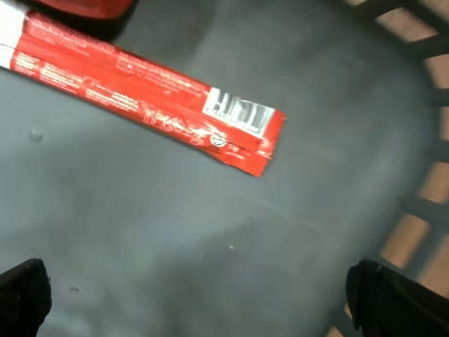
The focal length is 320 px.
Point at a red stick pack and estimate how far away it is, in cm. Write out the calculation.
Location: (3, 34)
Edge pixels: (96, 105), (118, 49)
Size in the image = √((118 − 96)² + (105 − 49)²) = 60 px
Physical size ≈ 2.6 cm
Depth = focal length × physical size / size in the image = 320 × 2.6 / 60 = 13.9 cm
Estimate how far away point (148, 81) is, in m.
0.139
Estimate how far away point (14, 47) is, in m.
0.131
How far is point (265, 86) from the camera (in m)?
0.154
